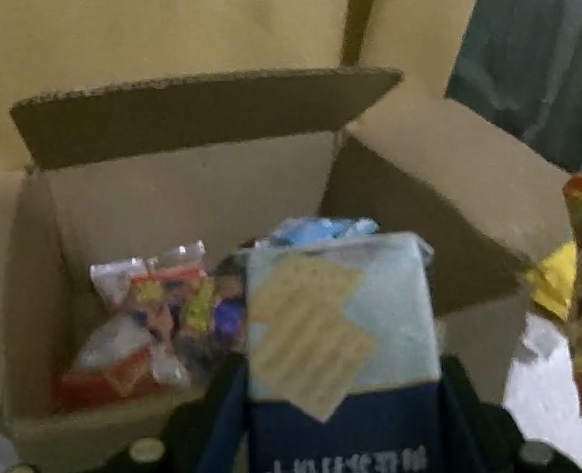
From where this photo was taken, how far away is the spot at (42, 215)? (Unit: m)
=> About 0.296 m.
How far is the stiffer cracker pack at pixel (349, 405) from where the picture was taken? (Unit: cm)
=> It's roughly 10.1 cm from the lens.
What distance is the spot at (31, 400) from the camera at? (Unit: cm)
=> Somewhere near 16.4 cm.
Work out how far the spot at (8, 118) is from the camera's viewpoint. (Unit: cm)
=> The depth is 26.2 cm.
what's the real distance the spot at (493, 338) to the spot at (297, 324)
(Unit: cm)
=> The distance is about 15.2 cm.
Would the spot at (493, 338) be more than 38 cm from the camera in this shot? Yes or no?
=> No
